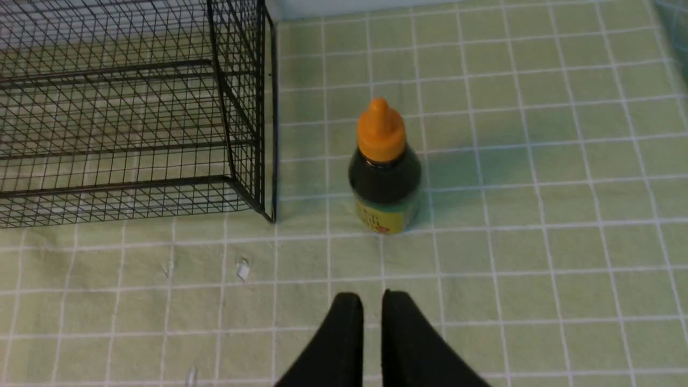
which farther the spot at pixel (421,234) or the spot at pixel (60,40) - the spot at pixel (60,40)
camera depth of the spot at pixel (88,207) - 19.3 inches
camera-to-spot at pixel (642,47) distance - 19.6 inches
